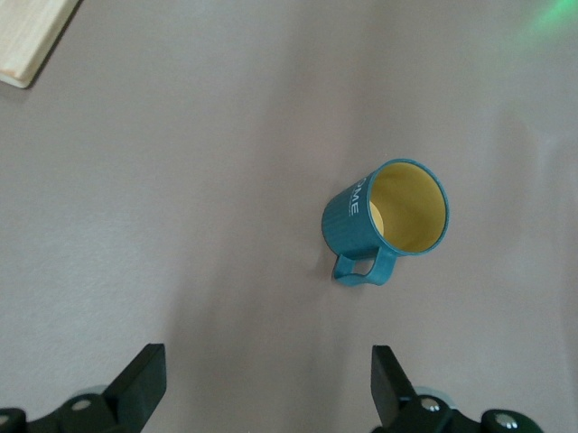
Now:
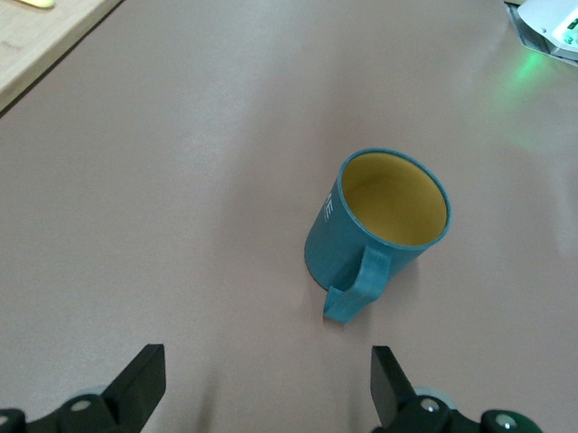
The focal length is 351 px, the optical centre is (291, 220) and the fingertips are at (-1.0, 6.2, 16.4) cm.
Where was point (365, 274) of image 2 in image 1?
[376, 268]
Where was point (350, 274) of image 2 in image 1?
[361, 256]
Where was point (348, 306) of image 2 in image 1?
[358, 280]
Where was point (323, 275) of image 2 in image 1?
[337, 246]
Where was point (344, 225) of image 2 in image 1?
[365, 227]
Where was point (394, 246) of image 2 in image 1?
[401, 253]
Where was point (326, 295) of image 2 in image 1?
[336, 259]
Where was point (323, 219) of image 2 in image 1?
[347, 212]
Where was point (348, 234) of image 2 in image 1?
[367, 235]
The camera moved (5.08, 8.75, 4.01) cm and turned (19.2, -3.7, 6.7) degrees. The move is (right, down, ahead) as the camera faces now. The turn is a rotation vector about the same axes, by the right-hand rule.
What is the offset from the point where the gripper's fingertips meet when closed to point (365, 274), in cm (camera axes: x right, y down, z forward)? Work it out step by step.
In image 1: (376, 268)
Lens distortion: small
Without the rotation = (376, 268) rotated by (-19.2, 3.7, -6.7) degrees = (424, 387)
Parallax in y = 387 - 274 = 113 px
Pixels from centre = 387 - 220 = 167 px
Depth = (focal length * move down - pixels from centre * move ahead) / parallax = (351 * 8.75 - 167 * 4.01) / 113 = (3071.25 - 669.67) / 113 = 2401.58 / 113 = 21.3 cm
Right of the camera = (x - centre x) * depth / focal length = (365 - 291) * 21.3 / 351 = 4.5 cm
Down from the camera = (y - centre y) * depth / focal length = (274 - 220) * 21.3 / 351 = 3.3 cm
Offset = (right, down, depth) - fingertips = (4.5, 3.3, 21.3) - (-1.0, 6.2, 16.4) = (5.5, -2.9, 4.9) cm
Between the fingers? no
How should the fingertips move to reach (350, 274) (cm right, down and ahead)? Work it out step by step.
In image 1: (361, 256)
Lens distortion: small
Without the rotation = (361, 256) rotated by (-19.2, 3.7, -6.7) degrees = (404, 374)
Parallax in y = 374 - 274 = 100 px
Pixels from centre = 374 - 220 = 154 px
Depth = (focal length * move down - pixels from centre * move ahead) / parallax = (351 * 8.75 - 154 * 4.01) / 100 = (3071.25 - 617.54) / 100 = 2453.71 / 100 = 24.5 cm
Right of the camera = (x - centre x) * depth / focal length = (350 - 291) * 24.5 / 351 = 4.1 cm
Down from the camera = (y - centre y) * depth / focal length = (274 - 220) * 24.5 / 351 = 3.8 cm
Offset = (right, down, depth) - fingertips = (4.1, 3.8, 24.5) - (-1.0, 6.2, 16.4) = (5.1, -2.4, 8.1) cm
Between the fingers? no
